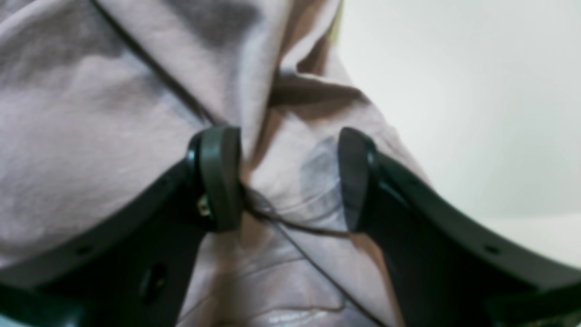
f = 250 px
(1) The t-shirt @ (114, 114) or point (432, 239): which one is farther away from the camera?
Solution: the t-shirt @ (114, 114)
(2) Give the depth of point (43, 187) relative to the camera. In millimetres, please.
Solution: around 105 mm
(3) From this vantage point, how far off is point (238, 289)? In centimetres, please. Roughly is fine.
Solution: around 10 cm
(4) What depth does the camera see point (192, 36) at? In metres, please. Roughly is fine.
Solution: around 0.11 m
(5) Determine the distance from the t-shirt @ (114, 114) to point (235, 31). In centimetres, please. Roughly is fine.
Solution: around 7 cm
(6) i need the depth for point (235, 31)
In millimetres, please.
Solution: around 112 mm
